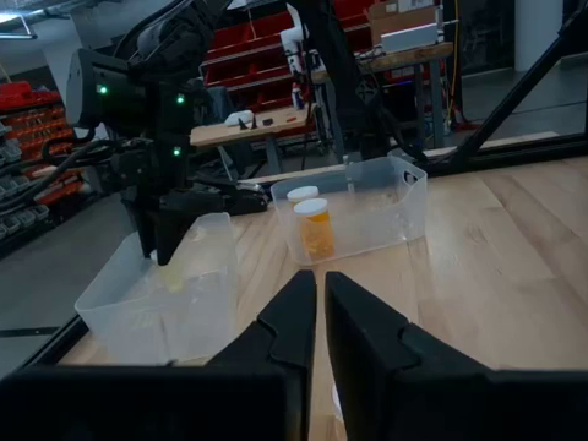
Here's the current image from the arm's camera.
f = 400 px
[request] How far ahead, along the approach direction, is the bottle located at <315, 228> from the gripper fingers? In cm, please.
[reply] 38.0
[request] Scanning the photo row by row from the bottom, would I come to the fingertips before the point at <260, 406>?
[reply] no
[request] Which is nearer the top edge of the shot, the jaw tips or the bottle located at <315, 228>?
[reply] the bottle located at <315, 228>
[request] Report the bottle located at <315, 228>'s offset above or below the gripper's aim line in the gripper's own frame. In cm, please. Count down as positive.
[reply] 12.4
